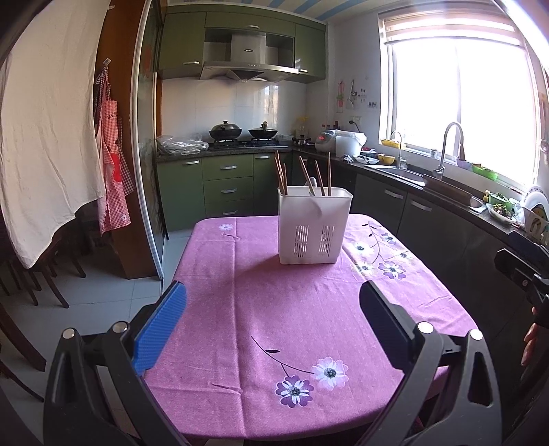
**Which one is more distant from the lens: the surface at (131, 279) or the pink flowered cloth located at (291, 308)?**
surface at (131, 279)

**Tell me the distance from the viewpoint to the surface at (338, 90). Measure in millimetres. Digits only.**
1874

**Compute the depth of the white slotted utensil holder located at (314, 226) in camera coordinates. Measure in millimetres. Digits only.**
412

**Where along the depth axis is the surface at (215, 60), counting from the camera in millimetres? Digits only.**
1717

